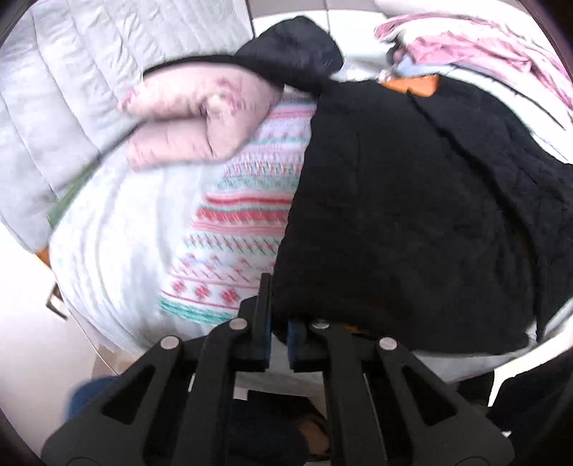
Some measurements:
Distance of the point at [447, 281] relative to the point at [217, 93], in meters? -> 0.313 meters
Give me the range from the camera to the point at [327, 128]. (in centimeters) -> 28.4 centimeters
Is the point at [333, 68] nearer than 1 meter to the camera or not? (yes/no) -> yes
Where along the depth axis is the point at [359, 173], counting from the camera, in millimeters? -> 215 millimeters
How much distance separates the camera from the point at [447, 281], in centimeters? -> 13.0 centimeters
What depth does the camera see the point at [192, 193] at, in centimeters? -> 27.1 centimeters
